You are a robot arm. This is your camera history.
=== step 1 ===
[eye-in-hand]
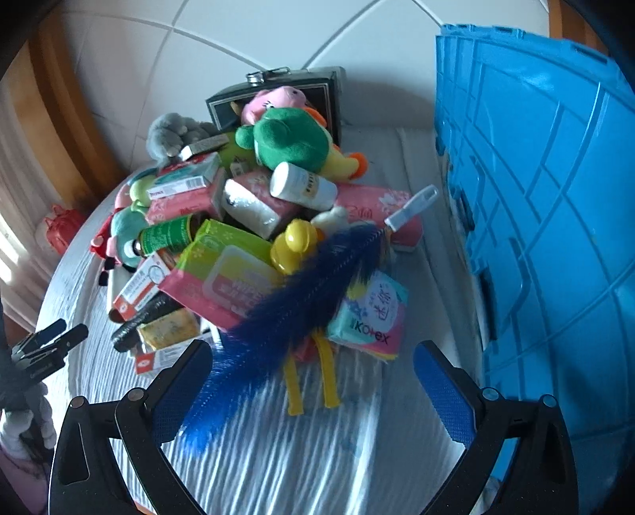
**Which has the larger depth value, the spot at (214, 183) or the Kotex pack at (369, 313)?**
The spot at (214, 183)

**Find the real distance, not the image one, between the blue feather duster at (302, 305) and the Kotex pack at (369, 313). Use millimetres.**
56 mm

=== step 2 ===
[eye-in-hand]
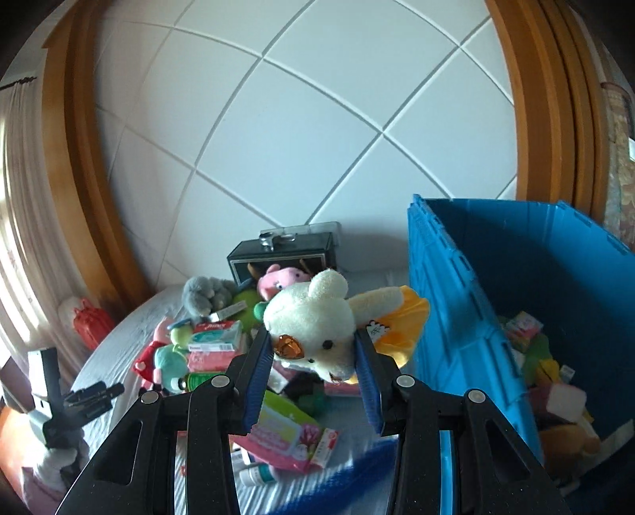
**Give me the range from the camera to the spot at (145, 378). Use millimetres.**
386 mm

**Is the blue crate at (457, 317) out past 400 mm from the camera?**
No

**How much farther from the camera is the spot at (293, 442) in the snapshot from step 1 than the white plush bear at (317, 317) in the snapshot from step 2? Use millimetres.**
68 mm

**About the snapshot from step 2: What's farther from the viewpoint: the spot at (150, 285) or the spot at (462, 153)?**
The spot at (150, 285)

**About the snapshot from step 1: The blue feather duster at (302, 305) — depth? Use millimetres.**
178 mm

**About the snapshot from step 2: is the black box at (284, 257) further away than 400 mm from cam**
Yes

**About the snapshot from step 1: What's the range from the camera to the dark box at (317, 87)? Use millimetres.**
330 mm

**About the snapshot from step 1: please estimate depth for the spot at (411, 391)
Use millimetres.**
188 mm

